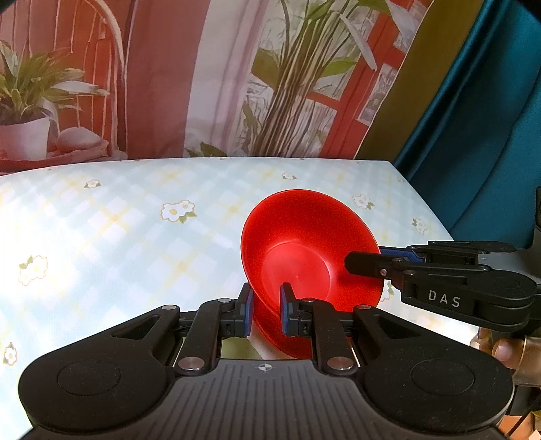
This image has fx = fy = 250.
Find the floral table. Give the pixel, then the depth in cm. (x=101, y=220), 23 centimeters
